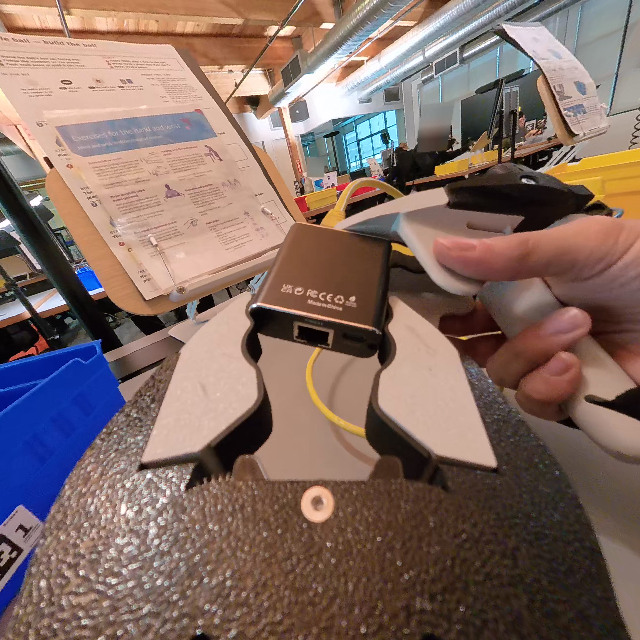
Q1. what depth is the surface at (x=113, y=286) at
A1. It's roughly 13.8 inches from the lens.

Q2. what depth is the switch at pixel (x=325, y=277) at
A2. It's roughly 4.4 inches from the lens.

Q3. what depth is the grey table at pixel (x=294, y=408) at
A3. It's roughly 10.4 inches from the lens.

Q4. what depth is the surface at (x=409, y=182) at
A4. It's roughly 127.3 inches from the lens.

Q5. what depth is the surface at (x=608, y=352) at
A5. It's roughly 4.8 inches from the lens.

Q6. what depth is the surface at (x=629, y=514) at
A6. It's roughly 5.4 inches from the lens.

